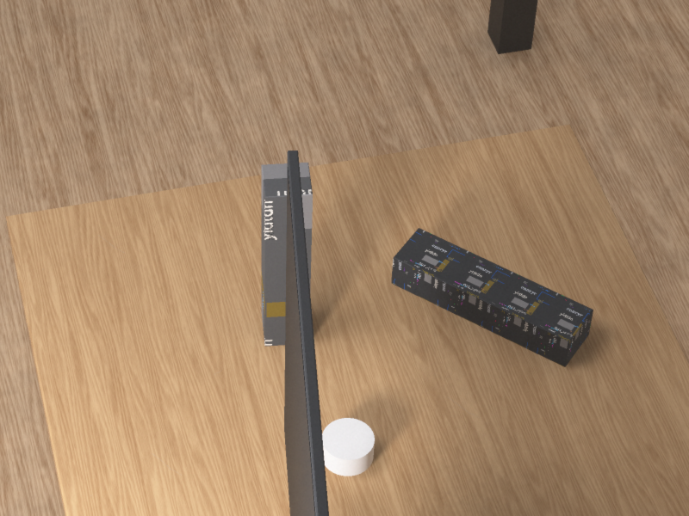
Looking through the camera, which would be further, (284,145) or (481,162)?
(284,145)

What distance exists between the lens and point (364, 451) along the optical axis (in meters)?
1.758

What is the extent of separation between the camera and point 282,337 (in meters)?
1.865

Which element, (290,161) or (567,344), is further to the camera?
(567,344)

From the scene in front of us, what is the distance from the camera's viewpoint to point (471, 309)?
6.195 ft

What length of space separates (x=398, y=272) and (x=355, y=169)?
17.2 cm

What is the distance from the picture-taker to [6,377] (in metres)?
2.917

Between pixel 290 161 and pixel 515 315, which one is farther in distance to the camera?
pixel 515 315

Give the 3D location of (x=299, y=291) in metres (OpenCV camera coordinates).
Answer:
(-0.032, 0.024, 1.351)

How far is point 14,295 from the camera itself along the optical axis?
3.029 metres

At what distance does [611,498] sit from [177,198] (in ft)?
1.837

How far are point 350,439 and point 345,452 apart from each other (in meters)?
0.017

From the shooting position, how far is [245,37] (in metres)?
3.467

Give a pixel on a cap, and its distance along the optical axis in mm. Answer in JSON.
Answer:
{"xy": [348, 446], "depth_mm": 1762}

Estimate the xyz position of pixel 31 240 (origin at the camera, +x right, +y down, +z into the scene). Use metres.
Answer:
(-0.318, -0.018, 1.959)

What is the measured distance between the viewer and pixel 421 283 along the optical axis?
190.6 cm

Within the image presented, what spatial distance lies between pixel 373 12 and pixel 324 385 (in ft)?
5.837

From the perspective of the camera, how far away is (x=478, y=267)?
74.78 inches
